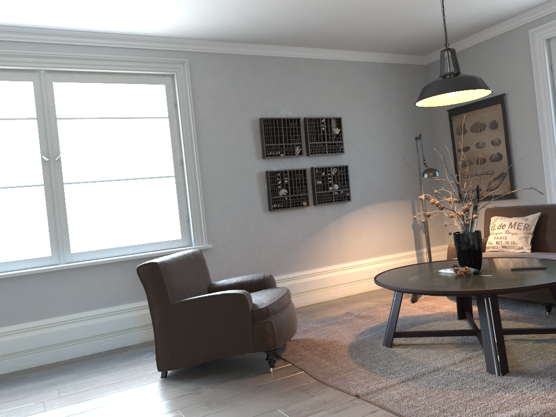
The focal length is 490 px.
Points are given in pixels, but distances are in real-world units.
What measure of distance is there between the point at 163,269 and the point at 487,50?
432 centimetres

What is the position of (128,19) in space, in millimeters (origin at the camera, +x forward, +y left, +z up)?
(4035, 1233, 1564)

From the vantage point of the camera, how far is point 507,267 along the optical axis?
3339 mm

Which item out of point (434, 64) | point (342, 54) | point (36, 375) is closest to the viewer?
point (36, 375)

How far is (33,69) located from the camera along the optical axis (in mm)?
4105

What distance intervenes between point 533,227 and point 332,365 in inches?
94.3

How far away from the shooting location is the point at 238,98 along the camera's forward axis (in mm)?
4950

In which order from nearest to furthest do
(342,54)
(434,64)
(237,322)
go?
(237,322) → (342,54) → (434,64)

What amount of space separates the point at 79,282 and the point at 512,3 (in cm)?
469

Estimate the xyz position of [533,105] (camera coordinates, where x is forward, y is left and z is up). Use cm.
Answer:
(501, -262, 106)

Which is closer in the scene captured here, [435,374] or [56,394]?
[435,374]

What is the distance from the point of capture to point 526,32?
500cm

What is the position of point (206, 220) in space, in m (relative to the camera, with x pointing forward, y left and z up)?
(4.73, 0.69, -0.12)

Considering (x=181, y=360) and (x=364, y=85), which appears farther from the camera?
(x=364, y=85)

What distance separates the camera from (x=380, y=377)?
9.41 ft

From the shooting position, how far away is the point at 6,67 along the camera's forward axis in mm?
3977

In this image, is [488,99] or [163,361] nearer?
[163,361]

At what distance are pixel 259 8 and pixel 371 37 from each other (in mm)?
1589

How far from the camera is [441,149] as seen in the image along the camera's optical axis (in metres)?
6.13

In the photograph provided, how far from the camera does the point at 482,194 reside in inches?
221

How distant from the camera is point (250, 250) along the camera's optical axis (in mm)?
4935

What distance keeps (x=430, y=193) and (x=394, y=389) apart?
388cm

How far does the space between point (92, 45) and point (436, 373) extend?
12.4ft
